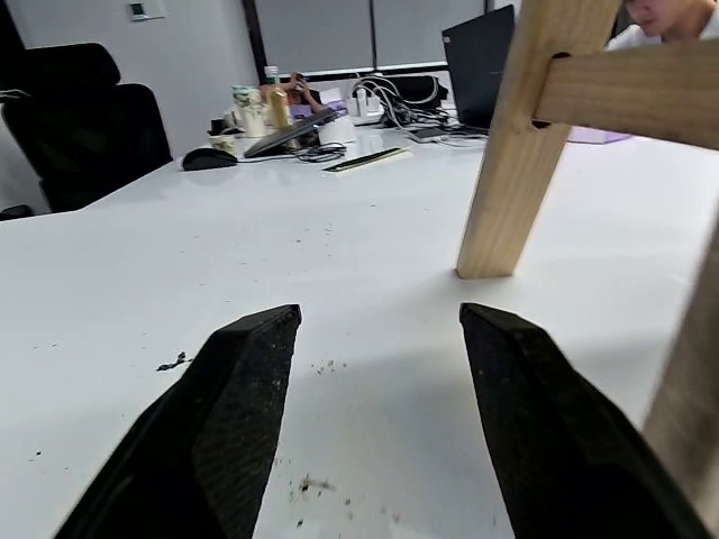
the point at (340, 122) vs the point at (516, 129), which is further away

The point at (340, 122)

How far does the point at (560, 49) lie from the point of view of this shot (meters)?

0.165 metres

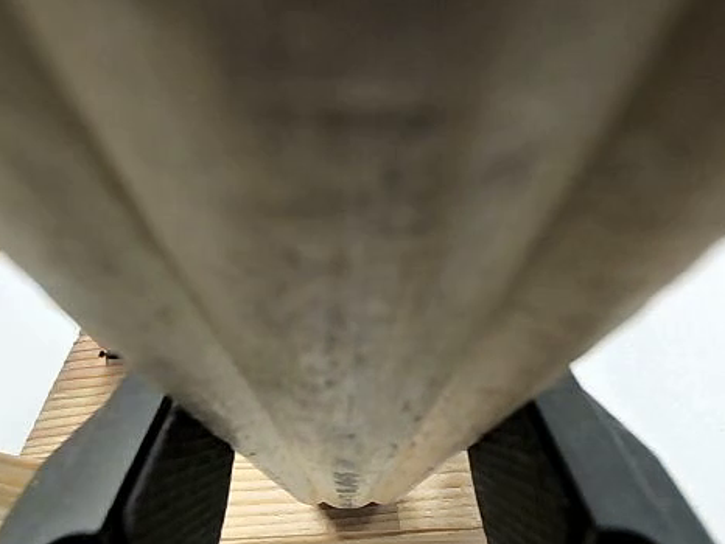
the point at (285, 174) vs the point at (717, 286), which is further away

The point at (717, 286)

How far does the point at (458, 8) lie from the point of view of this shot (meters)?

0.029 metres

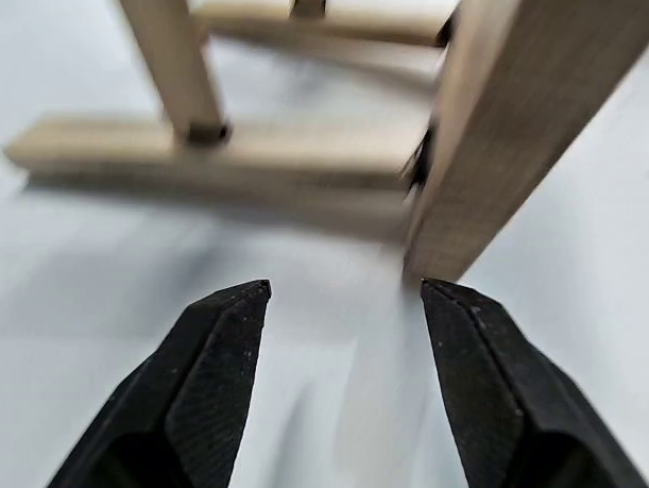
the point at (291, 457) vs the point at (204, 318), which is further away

The point at (291, 457)

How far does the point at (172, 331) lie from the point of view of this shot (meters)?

0.065 metres

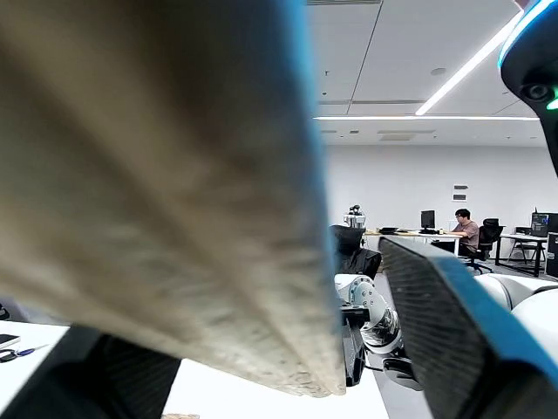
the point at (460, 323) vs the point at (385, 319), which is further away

The point at (385, 319)

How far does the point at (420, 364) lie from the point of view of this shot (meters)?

0.072 metres

